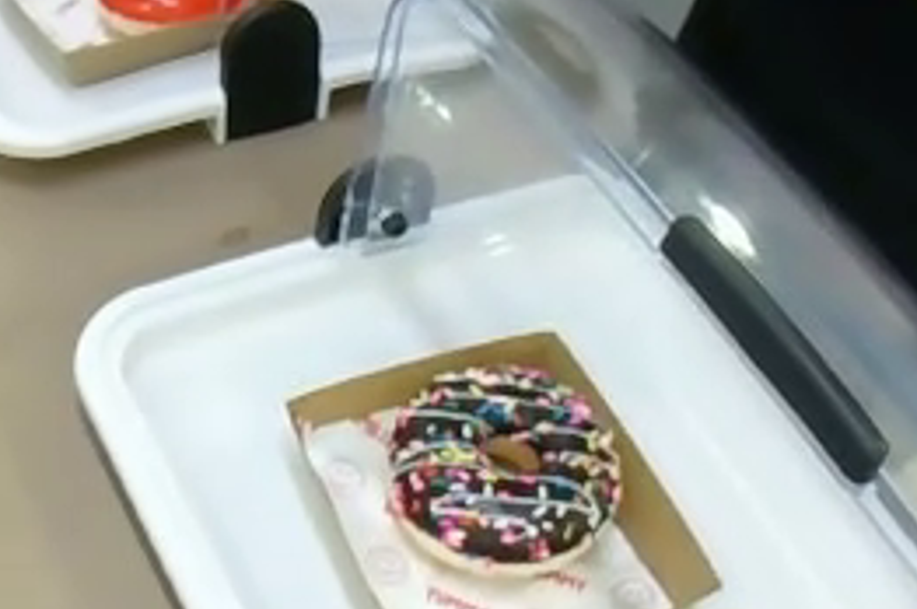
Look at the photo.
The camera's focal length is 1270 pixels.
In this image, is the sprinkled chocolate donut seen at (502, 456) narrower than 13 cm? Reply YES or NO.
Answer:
YES
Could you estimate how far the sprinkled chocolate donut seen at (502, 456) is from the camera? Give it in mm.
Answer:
500 mm
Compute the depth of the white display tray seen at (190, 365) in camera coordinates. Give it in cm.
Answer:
53.8 cm
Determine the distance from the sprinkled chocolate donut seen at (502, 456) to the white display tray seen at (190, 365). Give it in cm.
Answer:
14.1 cm
